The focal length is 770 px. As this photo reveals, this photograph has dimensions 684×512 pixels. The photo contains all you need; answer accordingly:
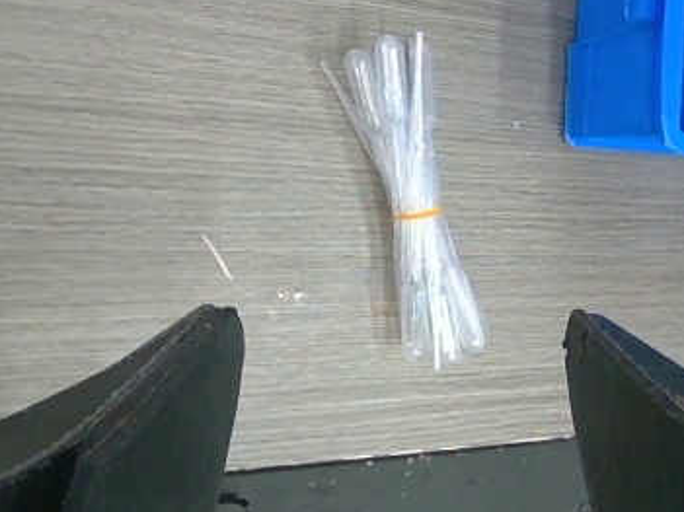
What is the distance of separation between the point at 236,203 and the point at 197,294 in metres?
0.045

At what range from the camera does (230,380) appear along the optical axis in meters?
0.146

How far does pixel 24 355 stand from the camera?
330mm

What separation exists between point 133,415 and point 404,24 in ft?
1.009

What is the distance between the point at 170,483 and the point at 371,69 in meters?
0.262

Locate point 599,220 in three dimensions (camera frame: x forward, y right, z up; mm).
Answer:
(422, 146, 20)

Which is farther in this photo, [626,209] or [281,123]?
[626,209]

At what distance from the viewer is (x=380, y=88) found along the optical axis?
13.38 inches

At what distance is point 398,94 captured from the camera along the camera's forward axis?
0.341m

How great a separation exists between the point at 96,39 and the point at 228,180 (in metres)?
0.079

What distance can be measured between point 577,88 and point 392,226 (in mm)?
124

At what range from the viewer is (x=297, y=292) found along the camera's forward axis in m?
0.367

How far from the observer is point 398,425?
0.394 m

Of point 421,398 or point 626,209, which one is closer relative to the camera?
point 421,398

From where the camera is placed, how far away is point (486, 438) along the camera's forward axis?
0.413 m

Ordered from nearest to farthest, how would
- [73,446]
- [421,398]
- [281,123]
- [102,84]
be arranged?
[73,446] < [102,84] < [281,123] < [421,398]

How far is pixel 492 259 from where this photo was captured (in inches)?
15.81

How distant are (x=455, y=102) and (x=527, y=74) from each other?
0.151 ft

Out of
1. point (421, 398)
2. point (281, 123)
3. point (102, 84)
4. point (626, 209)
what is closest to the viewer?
point (102, 84)

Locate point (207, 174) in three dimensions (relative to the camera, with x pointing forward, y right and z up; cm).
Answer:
(34.6, -5.9, 3.7)

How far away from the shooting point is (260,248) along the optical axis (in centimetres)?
35.8

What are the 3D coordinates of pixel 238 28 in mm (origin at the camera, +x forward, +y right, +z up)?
(343, -45, 102)
